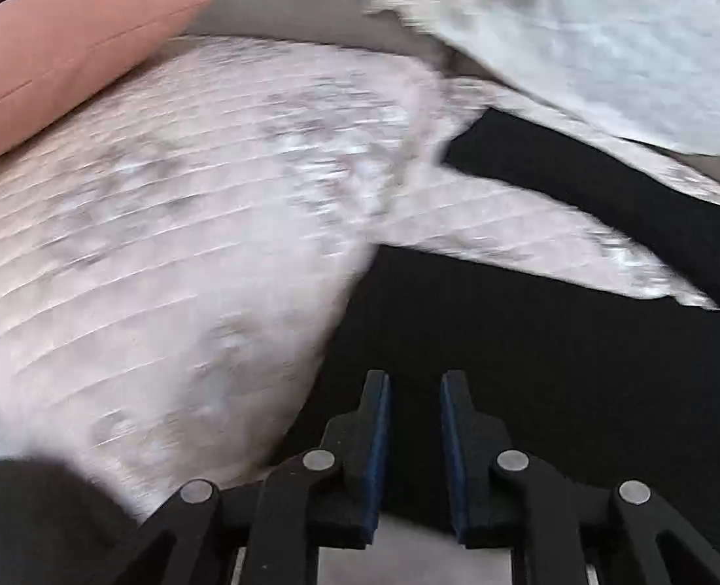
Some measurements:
Operator: How much farther off is the surface at (382, 562) than the surface at (476, 466)?
Robot: 6.7 centimetres
Operator: depth of the surface at (428, 428)
Robot: 17.7 centimetres
Operator: Is the surface at (407, 57) less than 90 centimetres out from the lens? Return a boolean.
Robot: true
Operator: Which is farther out, the surface at (79, 154) or the surface at (685, 180)?
Robot: the surface at (685, 180)
Operator: How far does the camera sit from the surface at (579, 3)?
Robot: 36.4 centimetres
